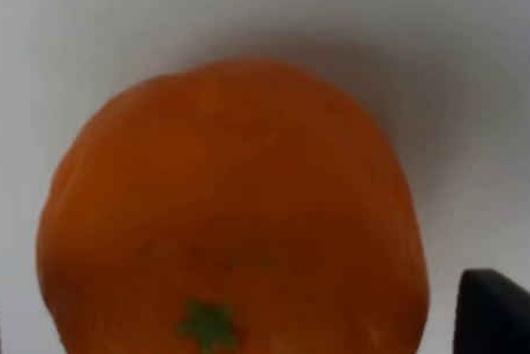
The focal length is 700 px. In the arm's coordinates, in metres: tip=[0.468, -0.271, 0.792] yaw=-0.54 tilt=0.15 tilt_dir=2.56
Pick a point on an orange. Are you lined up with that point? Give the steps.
Orange: pixel (234, 233)
Going straight down, the gripper lands at: (222, 304)
Offset right in the image ≈ 0.002 m
Offset up in the image ≈ 0.013 m
Image right, in the arm's axes = (cos(yaw), sin(yaw)) = (cos(-0.54), sin(-0.54)) = (0.858, -0.514)
Image up, in the arm's axes = (-sin(yaw), cos(yaw)) = (0.514, 0.858)
Move = offset right · image right + offset up · image up = 0.002 · (0.858, -0.514) + 0.013 · (0.514, 0.858) = (0.008, 0.010) m
Target = tip + move = (0.468, -0.271) + (0.008, 0.010) = (0.476, -0.261) m
Length of the move = √(0.008² + 0.010²) = 0.013 m
Lined up (within 0.02 m)? 0.013 < 0.02, so yes
